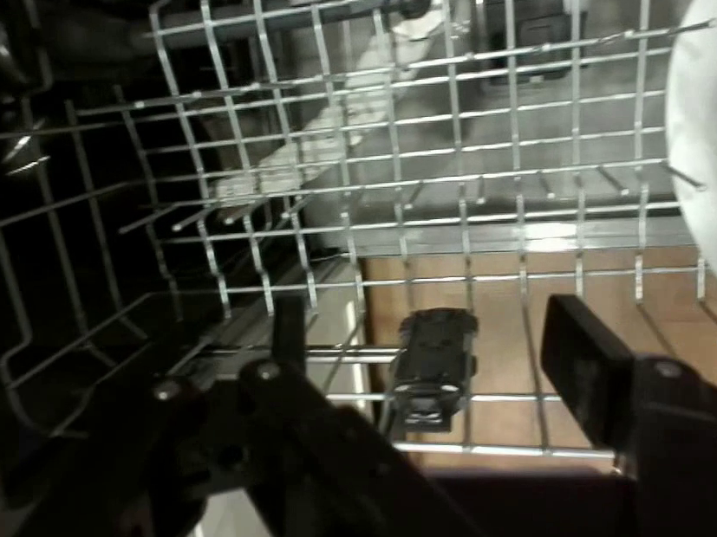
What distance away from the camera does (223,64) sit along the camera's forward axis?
0.479 meters

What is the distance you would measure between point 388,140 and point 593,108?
0.489ft

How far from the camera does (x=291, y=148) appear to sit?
0.515 meters

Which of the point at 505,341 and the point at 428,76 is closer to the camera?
the point at 428,76

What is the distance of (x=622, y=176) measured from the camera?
0.472 m

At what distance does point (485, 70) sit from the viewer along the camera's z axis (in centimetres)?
46.1

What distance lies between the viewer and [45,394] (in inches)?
16.84

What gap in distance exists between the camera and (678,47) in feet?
1.171

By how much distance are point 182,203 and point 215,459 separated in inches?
17.48

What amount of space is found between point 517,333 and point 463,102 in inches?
27.99

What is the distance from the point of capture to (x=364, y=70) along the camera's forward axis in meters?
0.479

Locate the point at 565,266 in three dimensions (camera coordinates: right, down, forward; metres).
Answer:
(0.163, -0.002, 0.517)

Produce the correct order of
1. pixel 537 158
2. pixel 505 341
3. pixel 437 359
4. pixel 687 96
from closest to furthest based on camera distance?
1. pixel 687 96
2. pixel 437 359
3. pixel 537 158
4. pixel 505 341

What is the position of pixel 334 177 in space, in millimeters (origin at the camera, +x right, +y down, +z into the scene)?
(-21, -77, 532)

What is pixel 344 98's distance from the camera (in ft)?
1.652

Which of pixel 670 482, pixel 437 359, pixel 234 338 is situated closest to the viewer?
pixel 670 482

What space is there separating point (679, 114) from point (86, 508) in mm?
372

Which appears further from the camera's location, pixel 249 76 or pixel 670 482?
pixel 249 76

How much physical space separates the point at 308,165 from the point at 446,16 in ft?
0.500

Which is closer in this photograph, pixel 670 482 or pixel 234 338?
pixel 670 482

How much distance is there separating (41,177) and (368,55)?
26.1 cm

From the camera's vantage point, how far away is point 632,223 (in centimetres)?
48.0

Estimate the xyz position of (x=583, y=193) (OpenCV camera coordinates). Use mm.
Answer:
(164, -55, 480)
